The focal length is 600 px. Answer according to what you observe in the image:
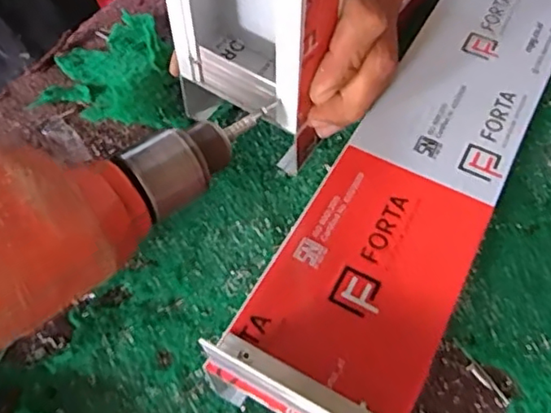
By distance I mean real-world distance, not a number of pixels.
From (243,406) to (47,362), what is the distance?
0.088 meters

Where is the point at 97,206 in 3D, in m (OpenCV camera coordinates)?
(-0.063, -0.001, 0.222)

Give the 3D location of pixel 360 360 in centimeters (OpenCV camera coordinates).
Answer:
(3.4, 5.9, 24.1)

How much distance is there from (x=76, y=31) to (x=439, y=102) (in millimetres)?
246

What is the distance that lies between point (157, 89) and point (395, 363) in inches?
8.39

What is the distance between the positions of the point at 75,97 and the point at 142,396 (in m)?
0.182

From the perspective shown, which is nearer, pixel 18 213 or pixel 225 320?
pixel 18 213

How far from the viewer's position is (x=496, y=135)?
294mm

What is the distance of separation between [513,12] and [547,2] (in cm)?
2.5

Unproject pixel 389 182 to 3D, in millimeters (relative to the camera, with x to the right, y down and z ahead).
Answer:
(55, -12, 282)

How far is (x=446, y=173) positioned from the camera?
285 mm

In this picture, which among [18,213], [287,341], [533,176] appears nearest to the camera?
[18,213]

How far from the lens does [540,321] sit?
28.4 centimetres

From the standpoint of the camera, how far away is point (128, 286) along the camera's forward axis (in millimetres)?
305

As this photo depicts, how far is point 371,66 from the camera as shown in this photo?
0.932 ft

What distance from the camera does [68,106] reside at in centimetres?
36.4

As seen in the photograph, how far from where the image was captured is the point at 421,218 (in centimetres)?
27.3

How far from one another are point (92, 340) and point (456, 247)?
0.170 metres

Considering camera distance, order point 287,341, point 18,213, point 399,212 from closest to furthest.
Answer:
point 18,213, point 287,341, point 399,212

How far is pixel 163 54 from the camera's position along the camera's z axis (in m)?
0.369

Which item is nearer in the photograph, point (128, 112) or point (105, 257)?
point (105, 257)

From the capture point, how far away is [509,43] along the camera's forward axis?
0.328m

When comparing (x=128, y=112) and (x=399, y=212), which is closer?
(x=399, y=212)
